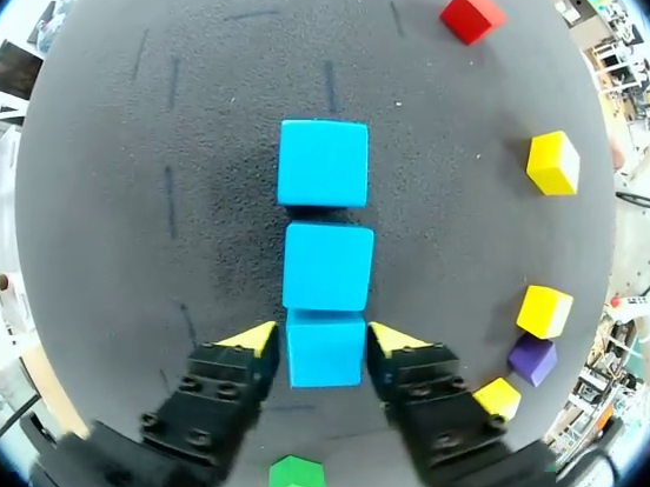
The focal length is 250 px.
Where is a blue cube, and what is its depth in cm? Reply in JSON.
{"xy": [323, 153], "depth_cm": 8.1}
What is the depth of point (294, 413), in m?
0.122
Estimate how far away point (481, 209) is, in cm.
11.9
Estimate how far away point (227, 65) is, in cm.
10.2
